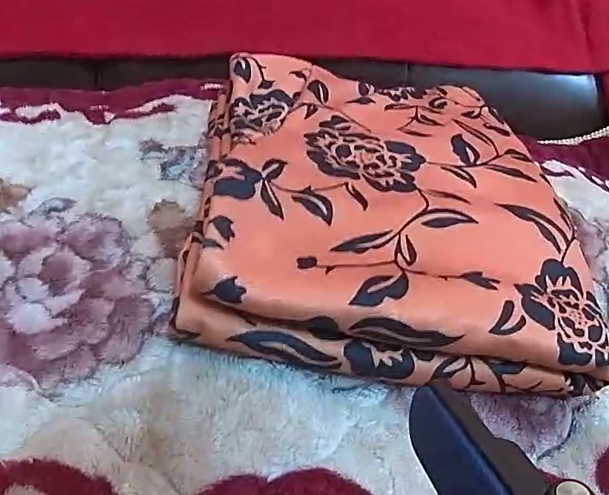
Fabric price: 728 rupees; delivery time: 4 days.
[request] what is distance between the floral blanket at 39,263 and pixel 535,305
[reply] 30.4 cm.
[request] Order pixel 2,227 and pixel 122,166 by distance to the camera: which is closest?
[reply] Pixel 2,227.
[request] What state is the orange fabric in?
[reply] The orange fabric is neatly folded into a stack of layers.
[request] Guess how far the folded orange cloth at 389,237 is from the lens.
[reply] 29.1 cm.
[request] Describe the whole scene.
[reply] A folded orange fabric with a dark floral pattern rests on a plush, pale blanket with purple flowers and deep red edging. Behind it are a dark, shiny surface and a bright red cloth. A dark gripper tip reaches in from the bottom right.
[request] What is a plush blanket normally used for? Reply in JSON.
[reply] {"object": "plush blanket", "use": "keeping warm"}
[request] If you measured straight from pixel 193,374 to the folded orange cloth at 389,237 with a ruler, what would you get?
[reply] 12.9 cm.
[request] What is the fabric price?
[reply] The fabric price is 728 rupees.
